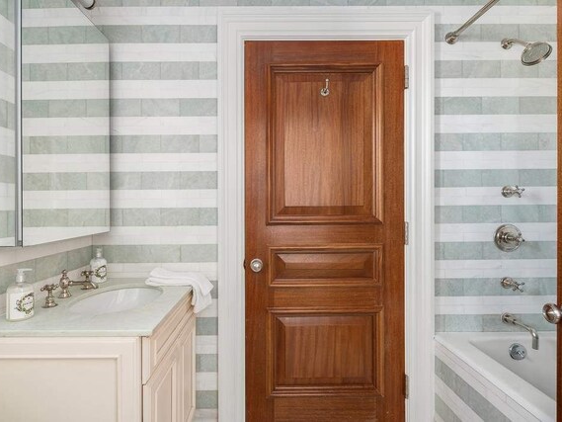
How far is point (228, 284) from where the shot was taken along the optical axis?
180 centimetres

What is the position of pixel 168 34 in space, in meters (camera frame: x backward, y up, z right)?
(-1.80, 0.86, -0.55)

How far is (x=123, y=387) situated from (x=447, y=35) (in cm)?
202

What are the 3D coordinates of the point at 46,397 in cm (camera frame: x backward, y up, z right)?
(-114, -57, -72)

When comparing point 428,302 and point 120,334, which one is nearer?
point 120,334

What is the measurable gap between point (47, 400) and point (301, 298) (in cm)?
108

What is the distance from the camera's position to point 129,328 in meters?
1.14

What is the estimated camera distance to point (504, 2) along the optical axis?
1832 millimetres

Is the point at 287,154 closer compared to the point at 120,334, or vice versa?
the point at 120,334

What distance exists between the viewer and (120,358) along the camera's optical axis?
113cm

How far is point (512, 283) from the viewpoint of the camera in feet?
5.87

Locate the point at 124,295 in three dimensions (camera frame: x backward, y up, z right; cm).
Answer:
(-166, -38, -70)

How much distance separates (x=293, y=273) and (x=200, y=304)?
0.47 m

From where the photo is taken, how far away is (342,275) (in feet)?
6.03

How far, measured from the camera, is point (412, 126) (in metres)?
1.80

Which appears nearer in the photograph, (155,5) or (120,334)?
(120,334)

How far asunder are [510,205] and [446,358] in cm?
82

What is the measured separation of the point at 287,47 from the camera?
181cm

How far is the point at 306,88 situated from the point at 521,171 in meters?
1.15

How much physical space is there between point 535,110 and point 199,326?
1995 mm

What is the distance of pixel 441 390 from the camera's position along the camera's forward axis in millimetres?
1751
